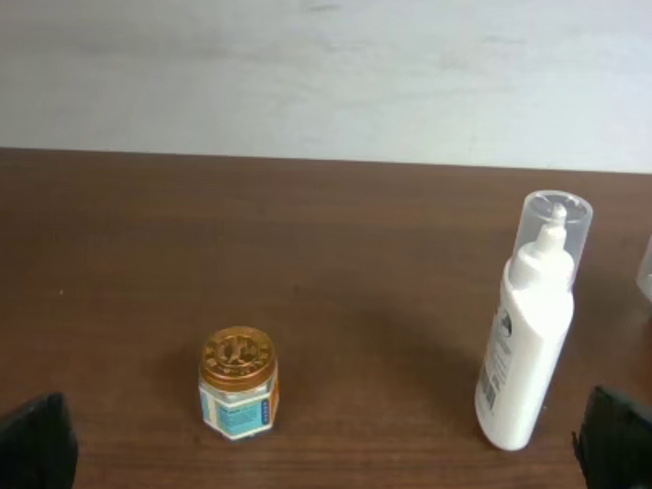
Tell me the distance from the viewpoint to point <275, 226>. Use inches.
around 20 in
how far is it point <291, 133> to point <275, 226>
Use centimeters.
around 17 cm
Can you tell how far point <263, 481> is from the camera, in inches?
around 11 in
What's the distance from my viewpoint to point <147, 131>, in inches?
around 25 in
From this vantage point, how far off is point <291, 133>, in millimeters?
around 624 mm
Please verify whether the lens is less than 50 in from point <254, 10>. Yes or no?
yes
